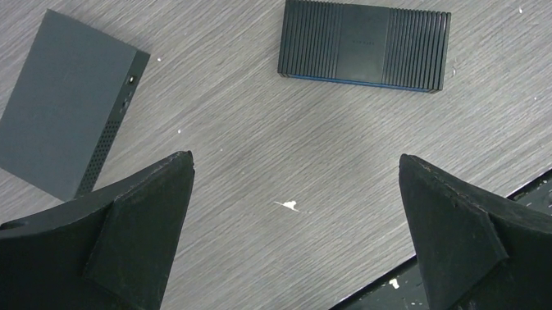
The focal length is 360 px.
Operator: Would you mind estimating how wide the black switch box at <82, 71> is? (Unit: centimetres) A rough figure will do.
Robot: Approximately 10 cm.
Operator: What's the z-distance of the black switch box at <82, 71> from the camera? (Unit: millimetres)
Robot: 326 mm, roughly.
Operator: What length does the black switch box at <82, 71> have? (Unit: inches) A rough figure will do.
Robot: 6 in.
